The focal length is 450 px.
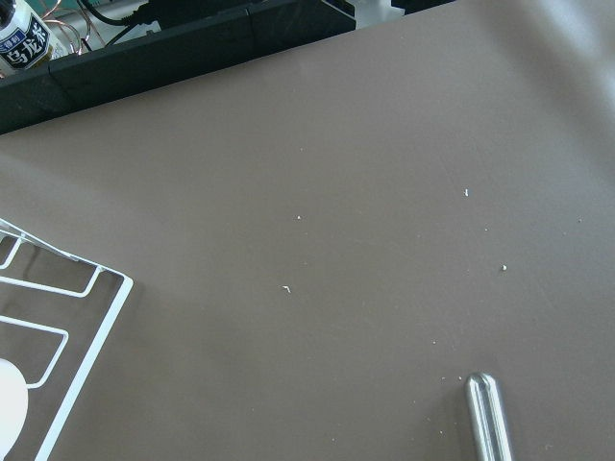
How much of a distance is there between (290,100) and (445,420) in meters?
0.306

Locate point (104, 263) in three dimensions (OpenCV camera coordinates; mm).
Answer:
(-173, 26, 379)

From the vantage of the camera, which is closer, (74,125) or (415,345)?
(415,345)

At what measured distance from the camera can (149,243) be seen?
0.383 meters

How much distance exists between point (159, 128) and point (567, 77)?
0.391m

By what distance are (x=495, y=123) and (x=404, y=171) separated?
0.099 metres

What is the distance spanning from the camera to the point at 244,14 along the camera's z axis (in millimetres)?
403

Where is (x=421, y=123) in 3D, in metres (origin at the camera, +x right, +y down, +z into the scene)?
(0.105, -0.102, 0.414)

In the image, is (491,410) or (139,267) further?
(139,267)

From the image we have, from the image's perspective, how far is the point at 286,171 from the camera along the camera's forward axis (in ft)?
1.318

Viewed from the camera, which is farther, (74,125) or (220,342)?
(74,125)

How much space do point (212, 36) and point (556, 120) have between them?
325 mm

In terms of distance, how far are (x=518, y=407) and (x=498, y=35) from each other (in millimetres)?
349

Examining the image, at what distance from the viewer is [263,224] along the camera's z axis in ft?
1.264

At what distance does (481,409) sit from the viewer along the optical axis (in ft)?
1.053

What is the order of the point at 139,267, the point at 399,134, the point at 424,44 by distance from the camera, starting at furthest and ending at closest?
the point at 424,44 > the point at 399,134 > the point at 139,267

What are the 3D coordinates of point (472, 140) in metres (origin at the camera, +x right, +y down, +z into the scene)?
(0.149, -0.084, 0.405)

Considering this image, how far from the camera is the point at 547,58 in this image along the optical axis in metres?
0.433

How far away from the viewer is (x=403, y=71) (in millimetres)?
434

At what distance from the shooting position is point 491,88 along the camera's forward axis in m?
0.424

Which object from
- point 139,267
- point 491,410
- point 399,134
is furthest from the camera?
point 399,134

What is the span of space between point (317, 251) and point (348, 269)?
30mm

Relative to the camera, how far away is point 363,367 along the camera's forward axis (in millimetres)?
342
